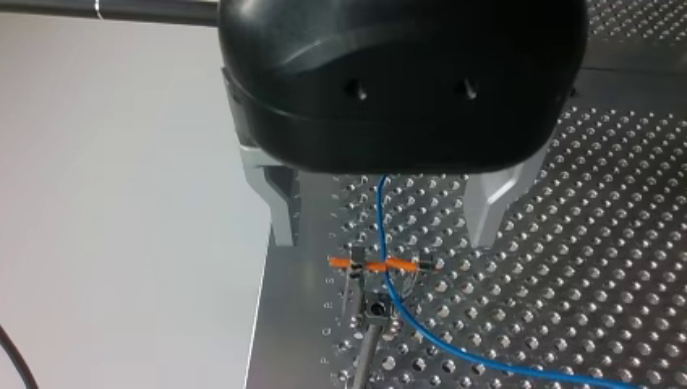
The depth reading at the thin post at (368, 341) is 24.2 centimetres.
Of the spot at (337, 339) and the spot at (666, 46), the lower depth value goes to the spot at (337, 339).
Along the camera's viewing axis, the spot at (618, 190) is 43.4 centimetres out.
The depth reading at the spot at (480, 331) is 34.7 centimetres.
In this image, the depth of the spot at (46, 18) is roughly 59.5 centimetres.
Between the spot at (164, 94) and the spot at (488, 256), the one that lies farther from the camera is the spot at (164, 94).
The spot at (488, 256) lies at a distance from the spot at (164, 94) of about 34.5 centimetres.
